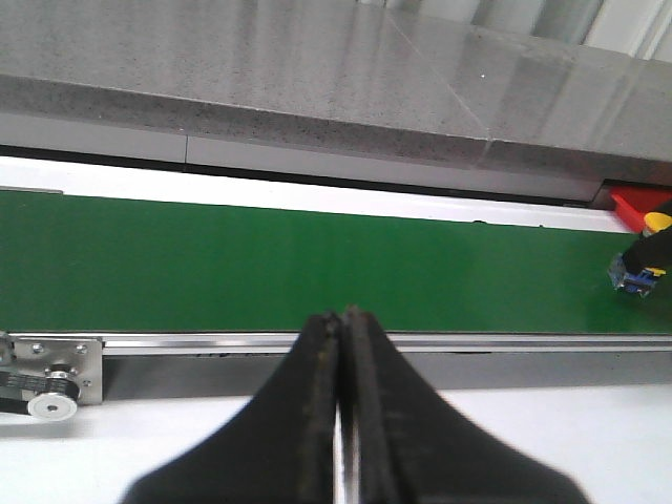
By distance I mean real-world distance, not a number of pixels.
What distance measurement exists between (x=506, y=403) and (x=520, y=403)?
0.013 m

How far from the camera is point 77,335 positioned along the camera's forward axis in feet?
1.069

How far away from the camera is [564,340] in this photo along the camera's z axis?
423 millimetres

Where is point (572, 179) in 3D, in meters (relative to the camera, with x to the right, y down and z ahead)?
(0.332, -0.070, 0.731)

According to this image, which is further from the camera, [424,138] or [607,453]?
[424,138]

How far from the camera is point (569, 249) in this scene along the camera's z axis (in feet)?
1.719

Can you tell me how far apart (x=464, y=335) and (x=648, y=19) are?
1.306 meters

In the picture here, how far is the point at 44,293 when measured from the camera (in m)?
0.346

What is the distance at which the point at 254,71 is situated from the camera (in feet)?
2.214

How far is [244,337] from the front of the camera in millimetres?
356

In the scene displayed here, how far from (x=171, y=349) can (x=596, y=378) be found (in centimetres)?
38.8

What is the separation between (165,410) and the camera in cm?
37.3

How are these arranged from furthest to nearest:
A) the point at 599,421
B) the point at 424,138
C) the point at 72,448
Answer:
the point at 424,138
the point at 599,421
the point at 72,448

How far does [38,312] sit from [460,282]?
0.320m

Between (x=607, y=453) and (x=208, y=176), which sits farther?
(x=208, y=176)

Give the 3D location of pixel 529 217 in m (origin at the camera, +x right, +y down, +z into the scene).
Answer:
(0.264, -0.015, 0.707)

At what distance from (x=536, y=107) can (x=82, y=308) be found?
70.9cm

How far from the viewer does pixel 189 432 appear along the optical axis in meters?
0.364

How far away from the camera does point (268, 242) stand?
44.0cm

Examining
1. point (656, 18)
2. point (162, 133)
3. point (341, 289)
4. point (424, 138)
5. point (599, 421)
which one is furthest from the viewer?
point (656, 18)

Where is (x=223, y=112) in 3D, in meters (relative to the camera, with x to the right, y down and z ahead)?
(-0.128, -0.130, 0.579)

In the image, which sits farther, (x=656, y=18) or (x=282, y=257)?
(x=656, y=18)

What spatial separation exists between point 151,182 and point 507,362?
1.394 feet
